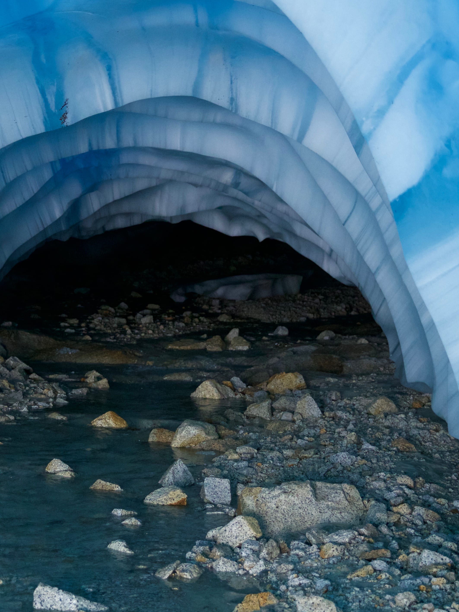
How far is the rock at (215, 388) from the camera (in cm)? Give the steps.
Endpoints: (192, 392), (234, 394)
Real span ~ 24.7 cm
Span in pixels = sqrt((234 - 192)**2 + (394 - 392)**2) = 42 px
Focal length ~ 840 px
Distance from the camera = focal length * real span / span in pixels = 840 * 24.7 / 42 = 494.0 cm
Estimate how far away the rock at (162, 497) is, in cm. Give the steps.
Endpoints: (143, 499), (187, 499)
Real span ~ 16.3 cm
Span in pixels = 187 - 143 = 44 px
Distance from the camera = focal length * real span / span in pixels = 840 * 16.3 / 44 = 311.2 cm
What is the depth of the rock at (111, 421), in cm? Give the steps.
Endpoints: (90, 422), (127, 423)
Real span ~ 19.1 cm
Span in pixels = sqrt((127 - 90)**2 + (423 - 422)**2) = 37 px
Distance from the camera = focal length * real span / span in pixels = 840 * 19.1 / 37 = 433.6 cm
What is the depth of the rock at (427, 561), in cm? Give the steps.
Endpoints: (409, 557), (451, 563)
Real span ~ 12.8 cm
Span in pixels = sqrt((451 - 409)**2 + (563 - 557)**2) = 42 px
Distance from the camera = focal length * real span / span in pixels = 840 * 12.8 / 42 = 256.0 cm
